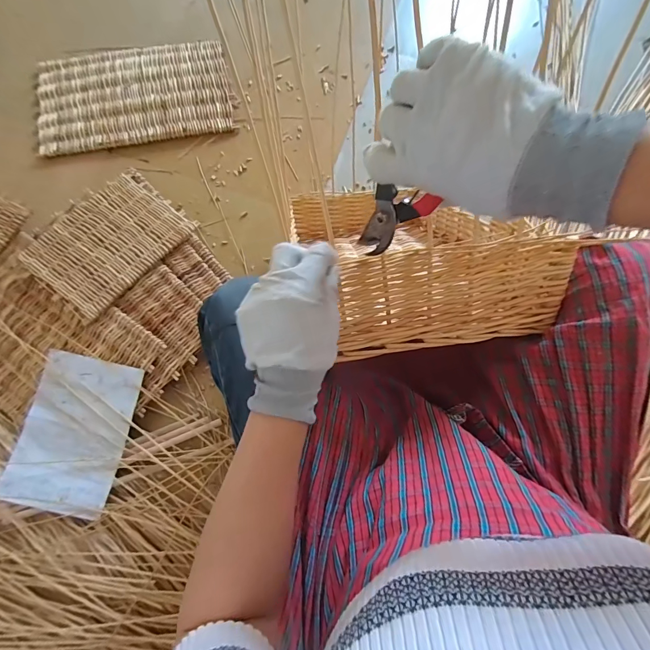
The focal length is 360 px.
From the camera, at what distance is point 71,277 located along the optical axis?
0.806 meters

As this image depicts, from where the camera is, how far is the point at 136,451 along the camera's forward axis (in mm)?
764

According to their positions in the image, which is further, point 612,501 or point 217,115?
point 217,115

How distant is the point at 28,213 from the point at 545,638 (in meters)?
1.139

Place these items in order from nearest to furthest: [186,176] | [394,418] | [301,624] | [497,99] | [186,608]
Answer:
[497,99]
[186,608]
[301,624]
[394,418]
[186,176]

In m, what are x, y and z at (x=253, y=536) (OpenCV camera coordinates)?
(-0.062, 0.181, 0.307)

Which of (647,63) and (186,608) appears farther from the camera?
(647,63)

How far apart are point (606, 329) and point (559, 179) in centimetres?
29.5

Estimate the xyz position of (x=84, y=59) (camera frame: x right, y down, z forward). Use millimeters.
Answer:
(-679, -748, 1010)

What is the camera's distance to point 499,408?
0.468m

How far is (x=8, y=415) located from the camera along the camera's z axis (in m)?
0.794

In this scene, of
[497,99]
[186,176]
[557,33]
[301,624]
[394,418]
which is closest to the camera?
[497,99]

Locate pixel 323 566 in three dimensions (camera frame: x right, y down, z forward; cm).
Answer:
(-0.2, 26.0, 38.5)

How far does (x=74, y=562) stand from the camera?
28.05 inches

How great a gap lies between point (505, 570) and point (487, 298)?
1.021 ft

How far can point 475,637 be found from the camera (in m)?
0.186

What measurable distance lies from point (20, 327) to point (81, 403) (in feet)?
0.745

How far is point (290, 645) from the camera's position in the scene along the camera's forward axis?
361 mm

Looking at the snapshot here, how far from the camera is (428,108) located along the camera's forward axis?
23.5cm

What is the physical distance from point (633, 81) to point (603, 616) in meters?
1.403

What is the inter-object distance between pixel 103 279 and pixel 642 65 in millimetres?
1571

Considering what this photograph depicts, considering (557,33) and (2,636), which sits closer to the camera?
(2,636)

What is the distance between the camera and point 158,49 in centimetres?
102.1
